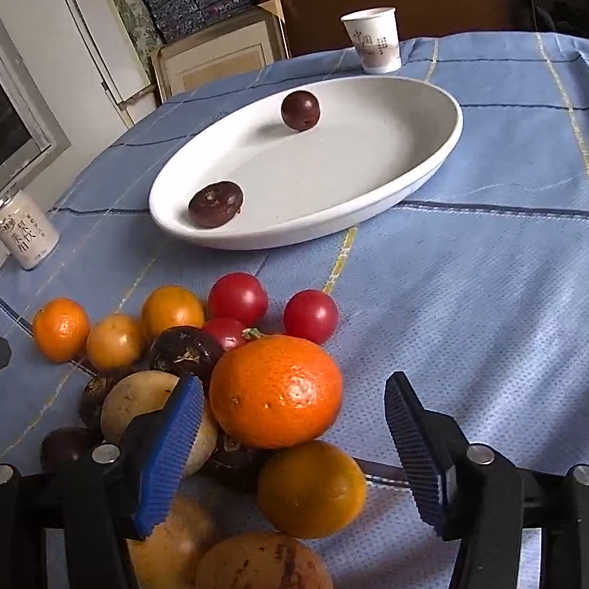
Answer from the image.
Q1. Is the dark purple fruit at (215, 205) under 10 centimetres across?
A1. Yes.

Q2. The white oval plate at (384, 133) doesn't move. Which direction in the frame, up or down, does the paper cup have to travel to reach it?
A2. Down.

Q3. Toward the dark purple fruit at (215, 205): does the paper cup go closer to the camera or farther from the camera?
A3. Closer.

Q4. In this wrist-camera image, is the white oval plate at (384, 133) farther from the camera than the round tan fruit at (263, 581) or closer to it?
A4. Farther.

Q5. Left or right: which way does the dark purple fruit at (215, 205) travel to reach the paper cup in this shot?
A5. Right.

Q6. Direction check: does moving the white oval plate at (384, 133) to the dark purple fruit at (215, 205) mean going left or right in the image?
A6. Left.

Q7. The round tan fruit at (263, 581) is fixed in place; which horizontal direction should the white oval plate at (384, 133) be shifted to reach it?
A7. Left.

